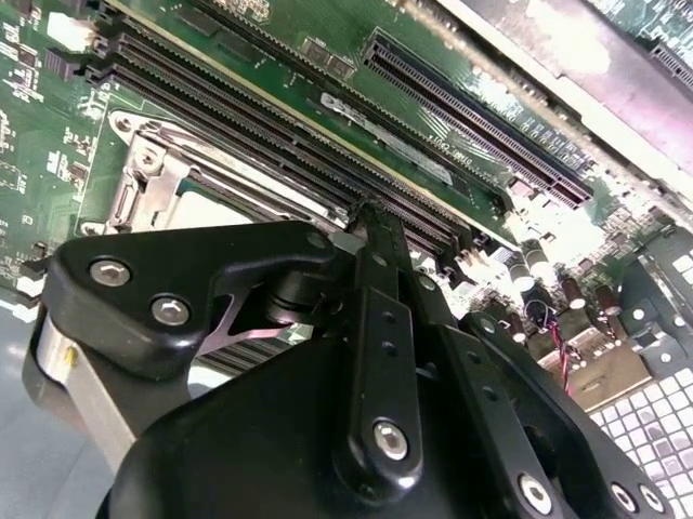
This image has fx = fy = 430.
**nearer the camera? pixel 589,402 or pixel 104,408**
Pixel 104,408

**How far apart, point to point, are pixel 589,402 and pixel 289,128, in millimetres?**
Around 164 mm

**Measure the straight-line distance from pixel 104,408 to pixel 244,98. (in millimetres)**
Around 104 mm

